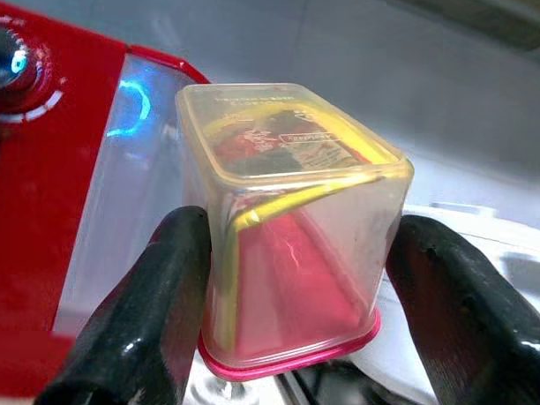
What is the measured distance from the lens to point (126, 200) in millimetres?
264

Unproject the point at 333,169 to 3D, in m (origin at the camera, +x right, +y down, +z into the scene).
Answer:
(0.015, -0.008, 0.086)

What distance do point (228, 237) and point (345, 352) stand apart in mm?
55

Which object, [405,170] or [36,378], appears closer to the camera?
[405,170]

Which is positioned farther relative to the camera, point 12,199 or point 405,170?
point 12,199

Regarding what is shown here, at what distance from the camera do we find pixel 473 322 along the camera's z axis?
62 millimetres

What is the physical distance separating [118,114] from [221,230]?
0.210 meters

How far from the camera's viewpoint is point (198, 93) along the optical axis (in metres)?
0.136

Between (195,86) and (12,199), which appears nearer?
(195,86)

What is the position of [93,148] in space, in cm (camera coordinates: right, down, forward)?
(-12.5, -3.8, 25.3)

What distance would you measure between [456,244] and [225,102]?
0.301 feet

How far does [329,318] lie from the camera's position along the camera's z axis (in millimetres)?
100

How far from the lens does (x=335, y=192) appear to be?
8.0 cm

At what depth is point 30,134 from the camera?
24.6 cm

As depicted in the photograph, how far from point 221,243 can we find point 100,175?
0.209 meters

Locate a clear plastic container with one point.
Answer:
(291, 231)

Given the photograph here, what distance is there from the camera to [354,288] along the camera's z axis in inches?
3.83

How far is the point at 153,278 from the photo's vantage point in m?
0.064
